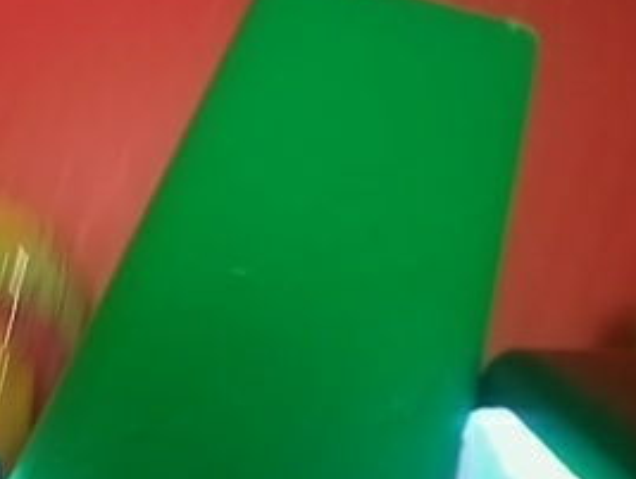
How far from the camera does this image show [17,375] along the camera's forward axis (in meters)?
0.143

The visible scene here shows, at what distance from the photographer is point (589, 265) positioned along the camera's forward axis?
0.170 m

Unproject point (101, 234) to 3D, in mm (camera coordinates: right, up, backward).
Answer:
(-42, 0, -151)

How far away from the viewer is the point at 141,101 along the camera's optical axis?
0.157 m

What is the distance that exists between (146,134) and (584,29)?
99 millimetres

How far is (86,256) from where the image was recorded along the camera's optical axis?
0.490 feet

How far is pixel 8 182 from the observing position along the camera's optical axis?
0.149m

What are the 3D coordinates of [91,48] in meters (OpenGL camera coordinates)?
(-0.046, 0.039, -0.157)

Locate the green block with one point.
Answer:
[287,339]

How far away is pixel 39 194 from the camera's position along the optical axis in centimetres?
15.0

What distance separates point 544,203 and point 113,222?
0.088m

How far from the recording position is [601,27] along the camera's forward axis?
17.8cm

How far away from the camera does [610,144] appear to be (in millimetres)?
175
